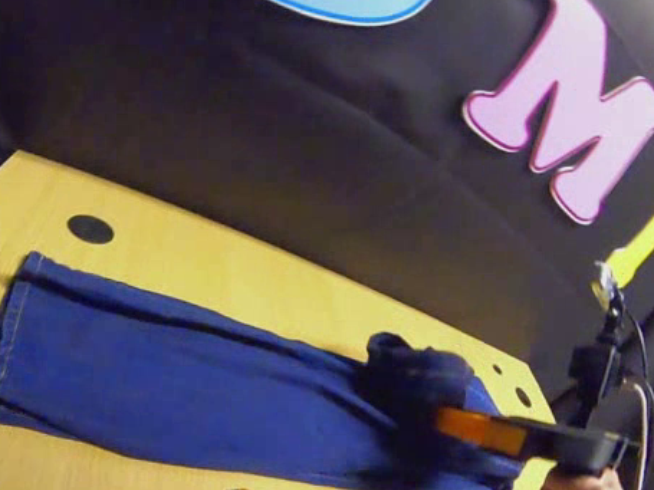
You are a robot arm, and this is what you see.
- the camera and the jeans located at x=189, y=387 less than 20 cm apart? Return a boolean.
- False
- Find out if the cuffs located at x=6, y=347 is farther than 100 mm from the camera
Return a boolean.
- True
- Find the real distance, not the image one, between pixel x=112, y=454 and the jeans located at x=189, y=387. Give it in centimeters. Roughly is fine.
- Straight line: 10 cm.
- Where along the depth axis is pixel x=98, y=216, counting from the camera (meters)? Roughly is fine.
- The camera is 0.49 m from pixel x=98, y=216.
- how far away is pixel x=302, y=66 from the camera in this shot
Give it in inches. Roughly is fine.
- Depth: 18 in.
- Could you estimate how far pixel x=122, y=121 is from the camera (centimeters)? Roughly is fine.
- 48 cm or so.
